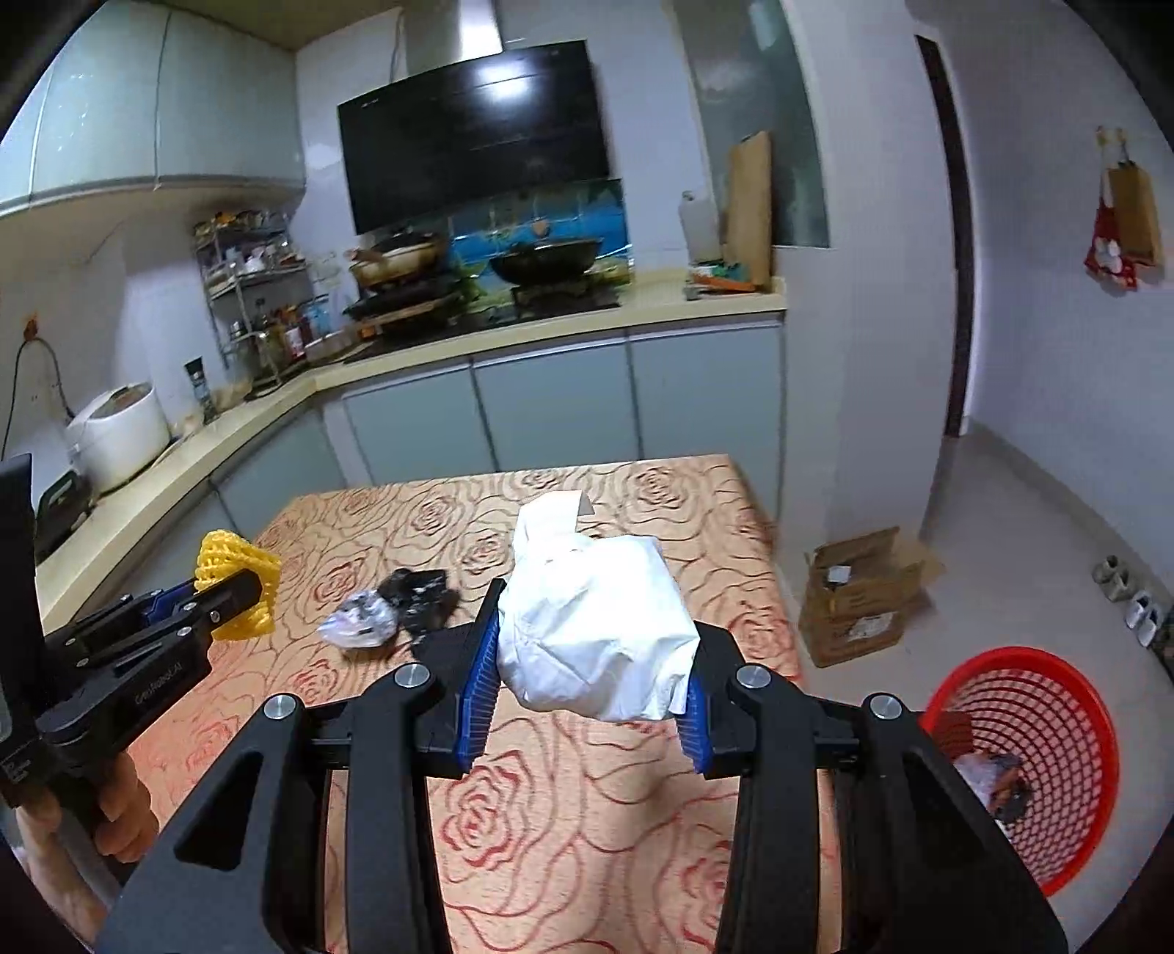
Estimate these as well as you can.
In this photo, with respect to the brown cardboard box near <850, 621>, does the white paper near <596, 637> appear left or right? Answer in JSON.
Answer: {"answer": "left"}
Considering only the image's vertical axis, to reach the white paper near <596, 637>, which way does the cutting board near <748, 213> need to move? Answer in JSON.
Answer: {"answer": "down"}
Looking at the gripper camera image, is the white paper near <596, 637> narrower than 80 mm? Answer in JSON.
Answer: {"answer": true}
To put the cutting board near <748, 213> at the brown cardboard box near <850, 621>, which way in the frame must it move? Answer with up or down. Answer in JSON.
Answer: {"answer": "down"}
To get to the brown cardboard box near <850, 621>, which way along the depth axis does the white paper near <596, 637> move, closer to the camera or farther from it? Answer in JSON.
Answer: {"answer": "farther"}
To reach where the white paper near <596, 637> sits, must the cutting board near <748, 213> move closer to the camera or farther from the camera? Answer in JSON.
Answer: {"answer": "closer"}
